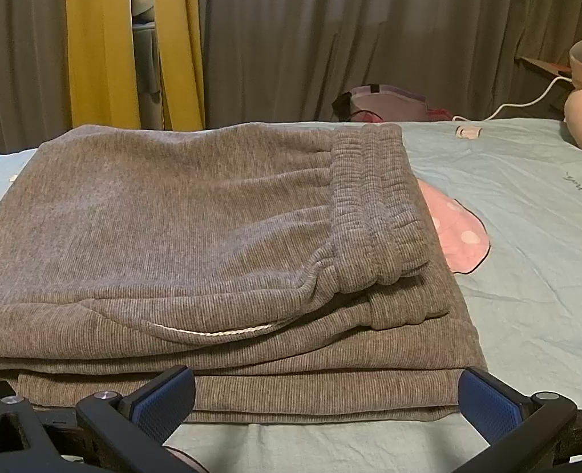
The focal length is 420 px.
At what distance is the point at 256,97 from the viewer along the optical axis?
1.177 metres

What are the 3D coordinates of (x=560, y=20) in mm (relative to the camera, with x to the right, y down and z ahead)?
(920, -795, 1144)

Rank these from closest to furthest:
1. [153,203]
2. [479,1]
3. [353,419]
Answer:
[353,419], [153,203], [479,1]

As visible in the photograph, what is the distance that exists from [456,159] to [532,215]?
0.402 feet

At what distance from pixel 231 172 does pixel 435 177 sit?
0.725 ft

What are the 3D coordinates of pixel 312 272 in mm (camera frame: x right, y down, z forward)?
(11, 18, 216)

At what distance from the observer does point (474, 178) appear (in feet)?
1.403

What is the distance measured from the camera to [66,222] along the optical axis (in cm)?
26.3

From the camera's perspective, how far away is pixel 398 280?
0.756 ft

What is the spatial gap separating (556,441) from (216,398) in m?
0.168

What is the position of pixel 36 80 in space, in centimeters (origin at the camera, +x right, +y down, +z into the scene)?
(-70.2, -43.9, 96.5)

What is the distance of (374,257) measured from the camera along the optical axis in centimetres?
21.4

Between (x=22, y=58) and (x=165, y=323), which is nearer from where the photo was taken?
(x=165, y=323)

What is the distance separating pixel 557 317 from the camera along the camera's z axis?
0.887 ft

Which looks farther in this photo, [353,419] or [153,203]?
[153,203]

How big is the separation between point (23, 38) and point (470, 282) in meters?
1.192

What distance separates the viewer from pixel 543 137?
0.548 metres

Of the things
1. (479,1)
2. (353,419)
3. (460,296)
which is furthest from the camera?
(479,1)

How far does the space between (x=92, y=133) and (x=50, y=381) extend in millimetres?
221

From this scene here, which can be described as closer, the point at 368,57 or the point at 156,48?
the point at 156,48

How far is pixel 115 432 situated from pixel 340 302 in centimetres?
17.0

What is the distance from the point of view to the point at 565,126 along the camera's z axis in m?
0.621

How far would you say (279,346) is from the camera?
21.2cm
